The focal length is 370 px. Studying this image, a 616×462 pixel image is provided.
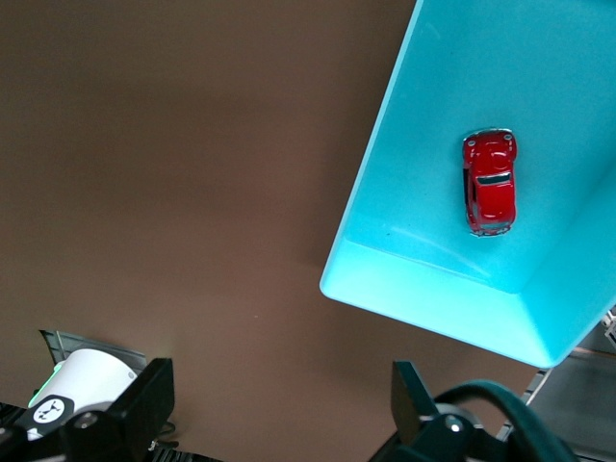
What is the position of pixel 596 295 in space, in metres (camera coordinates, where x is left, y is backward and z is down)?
(-0.256, -0.331, 0.057)

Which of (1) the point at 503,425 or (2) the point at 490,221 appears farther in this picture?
(1) the point at 503,425

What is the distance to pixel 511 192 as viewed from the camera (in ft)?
1.186

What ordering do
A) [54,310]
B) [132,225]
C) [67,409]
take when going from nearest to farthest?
[132,225] → [67,409] → [54,310]

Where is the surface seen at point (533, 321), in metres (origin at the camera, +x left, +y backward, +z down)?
(-0.240, -0.398, 0.096)

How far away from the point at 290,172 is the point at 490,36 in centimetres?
22.9

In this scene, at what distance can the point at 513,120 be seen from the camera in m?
0.360

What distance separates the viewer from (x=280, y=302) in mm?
506

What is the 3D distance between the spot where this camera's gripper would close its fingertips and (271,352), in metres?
0.412

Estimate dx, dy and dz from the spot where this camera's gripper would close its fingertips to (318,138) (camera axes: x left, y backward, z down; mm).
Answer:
(-19, -225, -158)

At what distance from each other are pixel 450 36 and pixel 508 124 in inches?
4.03

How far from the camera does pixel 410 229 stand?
429 millimetres

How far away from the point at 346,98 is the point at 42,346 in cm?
67.3

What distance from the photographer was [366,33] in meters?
0.334

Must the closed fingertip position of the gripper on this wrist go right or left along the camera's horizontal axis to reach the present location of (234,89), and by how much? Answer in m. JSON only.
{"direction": "left", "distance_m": 0.067}

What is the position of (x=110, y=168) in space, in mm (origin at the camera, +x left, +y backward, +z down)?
(244, -451, -78)

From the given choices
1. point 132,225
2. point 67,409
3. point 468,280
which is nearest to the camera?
point 468,280

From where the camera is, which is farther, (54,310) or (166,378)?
(54,310)

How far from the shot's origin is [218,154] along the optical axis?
41.7 centimetres

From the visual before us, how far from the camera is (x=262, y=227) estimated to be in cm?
45.4

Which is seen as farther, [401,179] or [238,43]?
[401,179]

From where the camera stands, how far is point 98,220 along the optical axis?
19.49 inches

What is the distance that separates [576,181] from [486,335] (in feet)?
0.596

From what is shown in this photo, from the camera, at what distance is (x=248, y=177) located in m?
0.424

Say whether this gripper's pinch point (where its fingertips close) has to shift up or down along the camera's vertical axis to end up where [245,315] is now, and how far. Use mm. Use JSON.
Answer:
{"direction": "down", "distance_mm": 58}

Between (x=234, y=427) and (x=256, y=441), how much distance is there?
0.161 ft

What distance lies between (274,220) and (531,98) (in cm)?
29.2
